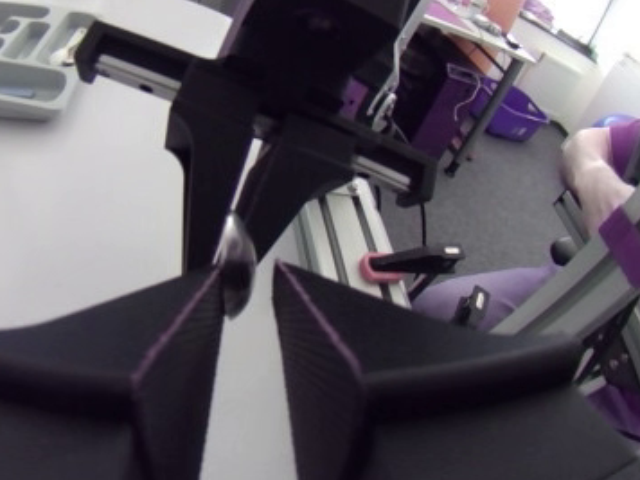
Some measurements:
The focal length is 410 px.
I wonder if pixel <489, 150> is further away from the camera than pixel <117, 85>. Answer yes or no. Answer: Yes
Find the distance between pixel <489, 150> and pixel <489, 56>. [m] Just the number. Answer: 0.85
In this picture, how far from the camera is pixel <515, 137>? [m] Just the number. Answer: 2.58
Depth-wise, which is further back, pixel <310, 151> or pixel <489, 56>? Answer: pixel <489, 56>
Give me the depth of pixel <202, 112>. [m] Just the number. Answer: 0.13
